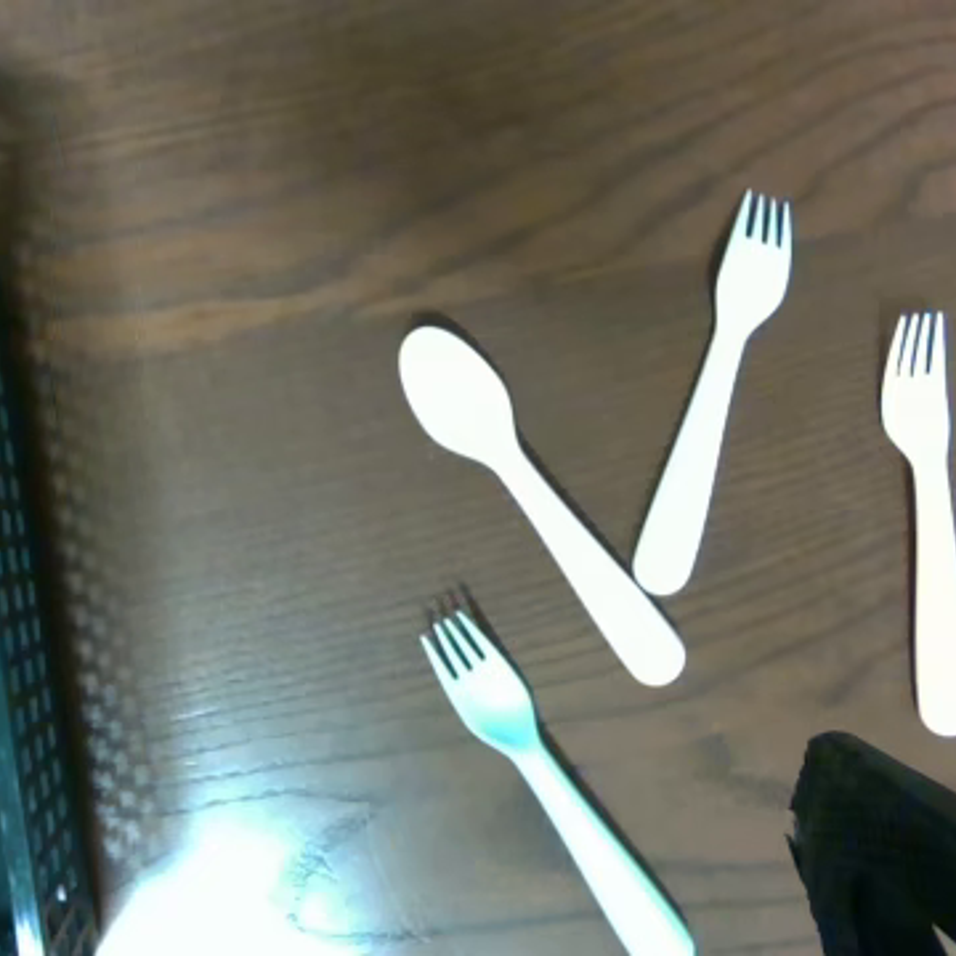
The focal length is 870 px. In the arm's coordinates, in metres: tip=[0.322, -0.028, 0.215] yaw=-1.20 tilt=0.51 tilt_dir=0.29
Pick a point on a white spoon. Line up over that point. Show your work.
White spoon: pixel (452, 386)
Going straight down, the gripper lands at: (354, 616)
Offset right in the image ~ 0.035 m
Offset up in the image ~ 0.085 m
Image right, in the arm's axes = (cos(yaw), sin(yaw)) = (cos(-1.20), sin(-1.20)) = (0.362, -0.932)
Image up, in the arm's axes = (-sin(yaw), cos(yaw)) = (0.932, 0.362)
Move = offset right * image right + offset up * image up = 0.035 * (0.362, -0.932) + 0.085 * (0.932, 0.362) = (0.092, -0.002) m
New position = tip + move = (0.322, -0.028) + (0.092, -0.002) = (0.414, -0.030) m
Length of the move = sqrt(0.092**2 + (-0.002)**2) = 0.092 m
Already lined up (within 0.02 m)? 0.092 >= 0.02, so no
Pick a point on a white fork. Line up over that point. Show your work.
White fork: pixel (752, 277)
Going straight down, the gripper lands at: (354, 616)
Offset right in the image ~ 0.149 m
Offset up in the image ~ 0.129 m
Image right, in the arm's axes = (cos(yaw), sin(yaw)) = (cos(-1.20), sin(-1.20)) = (0.362, -0.932)
Image up, in the arm's axes = (-sin(yaw), cos(yaw)) = (0.932, 0.362)
Move = offset right * image right + offset up * image up = 0.149 * (0.362, -0.932) + 0.129 * (0.932, 0.362) = (0.174, -0.092) m
New position = tip + move = (0.322, -0.028) + (0.174, -0.092) = (0.496, -0.120) m
Length of the move = sqrt(0.174**2 + (-0.092)**2) = 0.197 m
Already lined up (within 0.02 m)? 0.197 >= 0.02, so no
